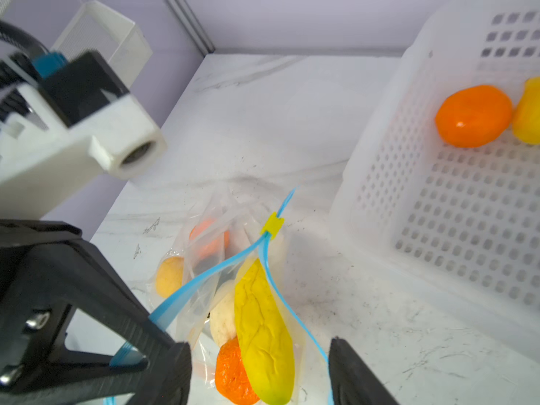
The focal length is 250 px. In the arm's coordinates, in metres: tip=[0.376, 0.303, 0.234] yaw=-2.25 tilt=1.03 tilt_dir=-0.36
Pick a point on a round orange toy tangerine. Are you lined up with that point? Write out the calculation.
Round orange toy tangerine: pixel (474, 116)
Spot straight below the gripper: (348, 350)
Error right in the image ≈ 0.162 m
Error up in the image ≈ 0.191 m
Image right, in the arm's axes = (cos(yaw), sin(yaw)) = (cos(-2.25), sin(-2.25)) = (-0.628, -0.778)
Image up, in the arm's axes = (-sin(yaw), cos(yaw)) = (0.778, -0.628)
Move = error right · image right + error up · image up = 0.162 · (-0.628, -0.778) + 0.191 · (0.778, -0.628) = (0.047, -0.246) m
Goal = tip + move = (0.376, 0.303) + (0.047, -0.246) = (0.423, 0.057) m
Length of the move = √(0.047² + (-0.246)²) = 0.250 m
Lined up (within 0.02 m)? 0.250 ≥ 0.02, so no
